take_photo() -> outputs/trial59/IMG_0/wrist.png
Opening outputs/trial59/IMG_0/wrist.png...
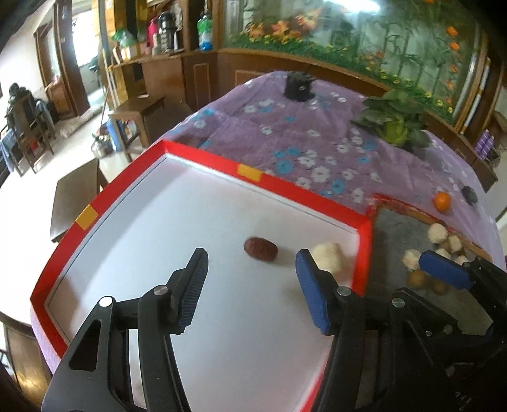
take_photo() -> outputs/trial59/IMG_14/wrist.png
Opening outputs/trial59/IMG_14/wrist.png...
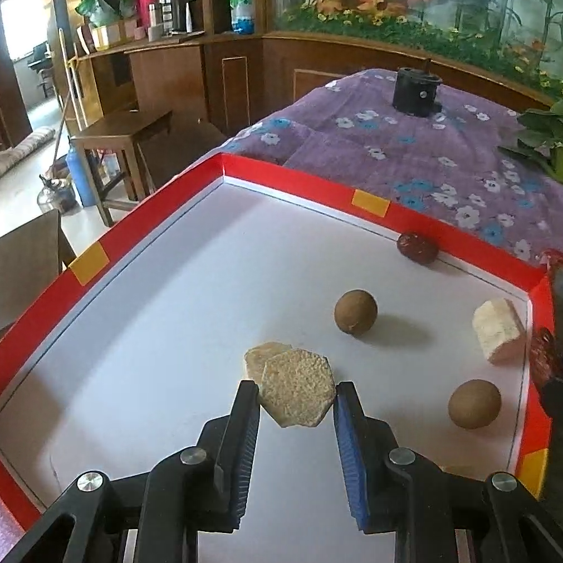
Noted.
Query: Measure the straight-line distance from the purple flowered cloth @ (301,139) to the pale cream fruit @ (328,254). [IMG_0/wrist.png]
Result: Estimated: 20 centimeters.
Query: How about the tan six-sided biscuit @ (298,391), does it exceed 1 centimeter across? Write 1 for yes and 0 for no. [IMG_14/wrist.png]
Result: 1
